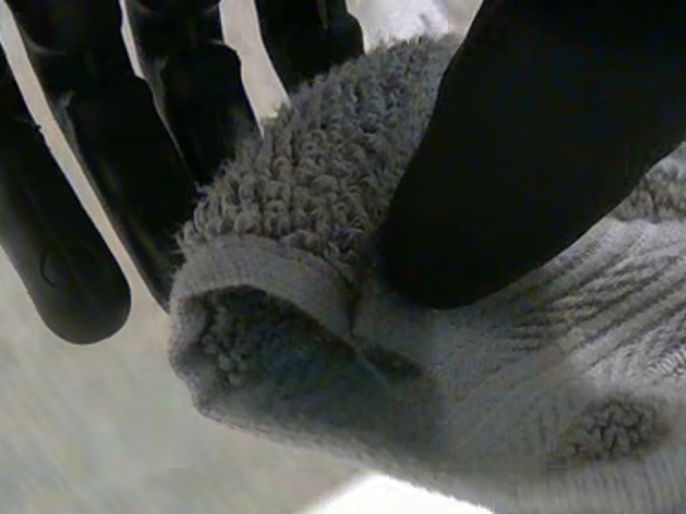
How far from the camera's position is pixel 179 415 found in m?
0.645

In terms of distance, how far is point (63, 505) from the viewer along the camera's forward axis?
0.628 m

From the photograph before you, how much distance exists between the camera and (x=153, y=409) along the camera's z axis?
2.103 ft

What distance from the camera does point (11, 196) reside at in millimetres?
121

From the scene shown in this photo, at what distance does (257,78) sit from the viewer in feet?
2.109

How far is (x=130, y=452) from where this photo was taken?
639 millimetres

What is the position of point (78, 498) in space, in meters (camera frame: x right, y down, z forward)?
(-0.244, 0.222, 0.631)

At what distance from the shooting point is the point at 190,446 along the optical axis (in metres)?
0.650

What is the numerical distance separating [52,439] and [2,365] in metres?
0.080

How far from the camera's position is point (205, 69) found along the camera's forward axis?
14.7 cm

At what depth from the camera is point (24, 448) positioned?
2.028 ft

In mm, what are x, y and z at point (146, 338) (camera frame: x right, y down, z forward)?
(-177, 73, 635)

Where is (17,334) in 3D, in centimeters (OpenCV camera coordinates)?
(-28.7, 6.7, 61.1)
